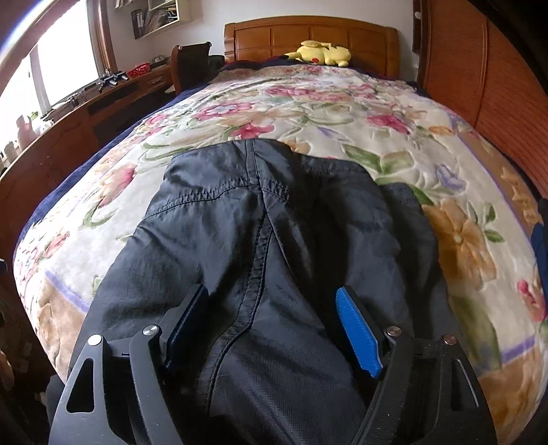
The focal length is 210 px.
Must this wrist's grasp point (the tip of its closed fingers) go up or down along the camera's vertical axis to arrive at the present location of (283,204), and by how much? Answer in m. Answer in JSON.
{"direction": "up", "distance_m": 0.056}

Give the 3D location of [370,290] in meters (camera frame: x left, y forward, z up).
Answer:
(-0.063, 0.122, -0.037)

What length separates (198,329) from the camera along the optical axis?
89 millimetres

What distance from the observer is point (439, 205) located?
0.832 feet

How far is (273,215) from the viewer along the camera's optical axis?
139mm

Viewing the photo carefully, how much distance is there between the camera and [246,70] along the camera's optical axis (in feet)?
3.844

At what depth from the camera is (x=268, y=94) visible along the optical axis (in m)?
0.713

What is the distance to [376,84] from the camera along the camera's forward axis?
0.885 metres

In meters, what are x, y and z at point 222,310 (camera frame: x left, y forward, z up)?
(0.028, 0.110, -0.044)

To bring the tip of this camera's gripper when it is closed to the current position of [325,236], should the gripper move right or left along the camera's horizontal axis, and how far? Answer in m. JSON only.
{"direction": "right", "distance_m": 0.039}

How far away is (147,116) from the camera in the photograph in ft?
2.507

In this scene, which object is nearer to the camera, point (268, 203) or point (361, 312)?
point (361, 312)

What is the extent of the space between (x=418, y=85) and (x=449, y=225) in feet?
4.714

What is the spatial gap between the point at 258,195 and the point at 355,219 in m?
0.078

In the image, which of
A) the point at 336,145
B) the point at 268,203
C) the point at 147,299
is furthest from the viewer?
the point at 336,145

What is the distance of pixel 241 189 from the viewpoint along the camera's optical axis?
153 mm

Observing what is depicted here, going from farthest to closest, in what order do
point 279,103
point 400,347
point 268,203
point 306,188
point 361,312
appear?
point 279,103 → point 306,188 → point 268,203 → point 361,312 → point 400,347

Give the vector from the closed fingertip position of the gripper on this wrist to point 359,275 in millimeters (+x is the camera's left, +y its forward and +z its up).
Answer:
(-57, 2, 8)

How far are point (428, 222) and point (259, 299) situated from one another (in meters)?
0.183

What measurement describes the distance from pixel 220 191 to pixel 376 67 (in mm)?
1818

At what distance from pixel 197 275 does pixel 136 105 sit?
169.2cm

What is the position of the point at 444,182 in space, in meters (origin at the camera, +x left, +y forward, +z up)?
(-0.321, 0.290, 0.094)

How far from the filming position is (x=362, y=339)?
7.2cm

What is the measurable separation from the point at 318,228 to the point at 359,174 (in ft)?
0.322

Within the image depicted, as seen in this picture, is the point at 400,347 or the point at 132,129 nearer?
the point at 400,347

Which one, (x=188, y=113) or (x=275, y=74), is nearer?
(x=188, y=113)

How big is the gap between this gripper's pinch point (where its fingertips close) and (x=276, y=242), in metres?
0.031
